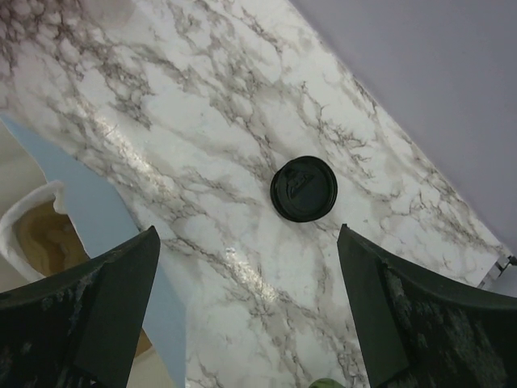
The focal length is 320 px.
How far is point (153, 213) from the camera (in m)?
0.456
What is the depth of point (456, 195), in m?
0.561
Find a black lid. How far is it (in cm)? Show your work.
Location: (304, 186)
Edges: (274, 205), (333, 175)
Apparent size = √((333 − 274)² + (205 − 175)²) = 66 px
Actual size ≈ 9.9 cm
Distance = focal length × actual size ÷ apparent size = 320 × 9.9 ÷ 66 = 48.0 cm
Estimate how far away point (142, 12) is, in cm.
49.7
